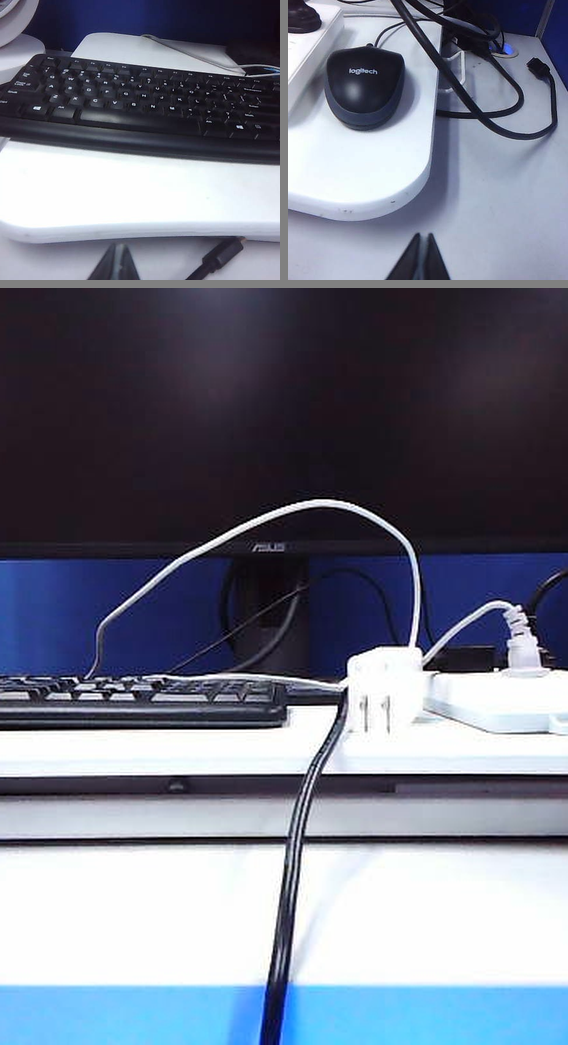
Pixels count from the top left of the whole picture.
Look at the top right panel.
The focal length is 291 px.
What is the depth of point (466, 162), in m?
0.290
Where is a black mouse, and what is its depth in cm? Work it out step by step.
Pixel: (363, 86)
Edges: (325, 87), (403, 87)
Size in the image = 403 - 325 = 78 px
True size ~ 5.7 cm
Distance from the camera = focal length * true size / size in the image = 291 * 5.7 / 78 = 21.3 cm
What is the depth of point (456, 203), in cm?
25.0
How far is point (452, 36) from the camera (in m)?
0.486
